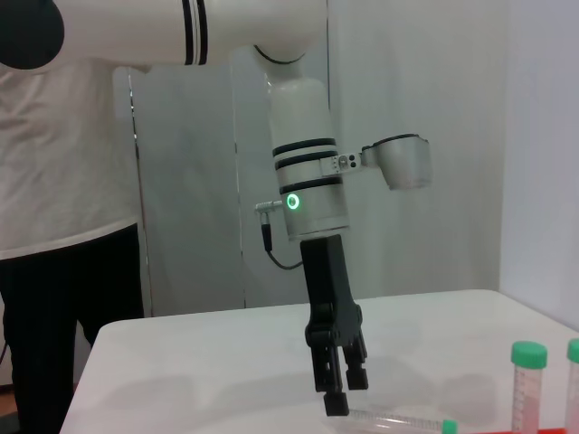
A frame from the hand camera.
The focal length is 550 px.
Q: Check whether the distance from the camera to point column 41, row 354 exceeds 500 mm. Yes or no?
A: Yes
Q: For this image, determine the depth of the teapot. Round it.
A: I can't find the teapot in this picture.
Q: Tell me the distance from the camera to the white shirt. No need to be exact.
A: 1104 mm
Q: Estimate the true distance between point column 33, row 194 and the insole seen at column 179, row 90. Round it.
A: This photo doesn't show any insole.
